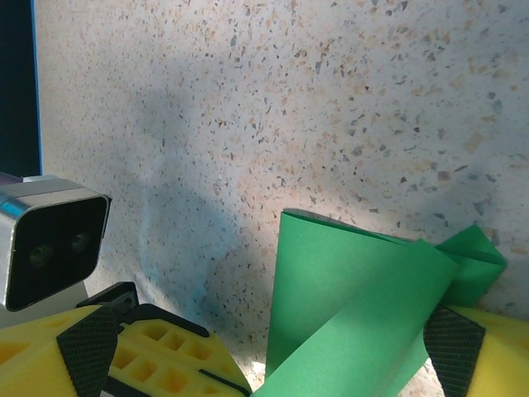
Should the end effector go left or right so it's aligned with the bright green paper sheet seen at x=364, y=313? Right
